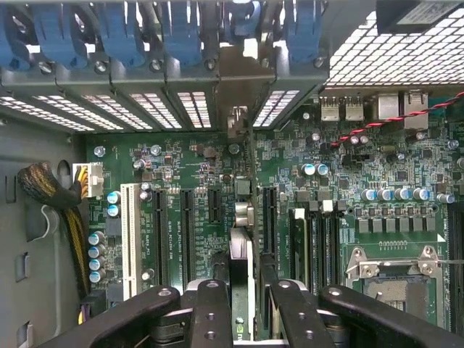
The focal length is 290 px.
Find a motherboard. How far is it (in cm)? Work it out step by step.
Pixel: (350, 214)
Endpoints: (90, 230), (449, 220)
Size in pixels = √((449 - 90)² + (230 - 220)²) = 359 px
Physical size ≈ 27.6 cm
Depth = focal length · physical size / size in pixels = 290 · 27.6 / 359 = 22.3 cm
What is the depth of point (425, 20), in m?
0.08
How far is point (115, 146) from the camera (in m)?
0.21
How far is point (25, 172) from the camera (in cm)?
14.6
